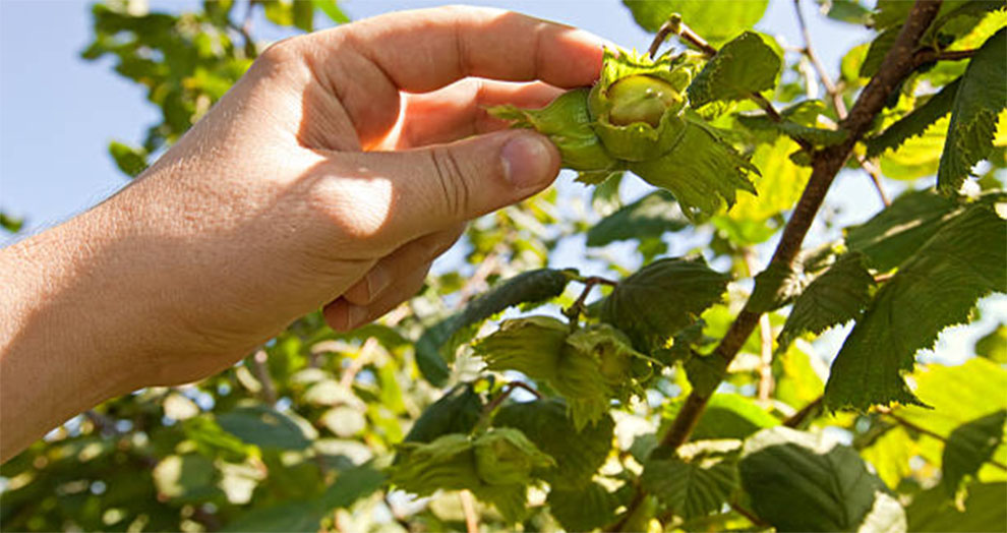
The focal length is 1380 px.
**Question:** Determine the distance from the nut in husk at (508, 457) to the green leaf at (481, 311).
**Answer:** ~4.9 centimeters

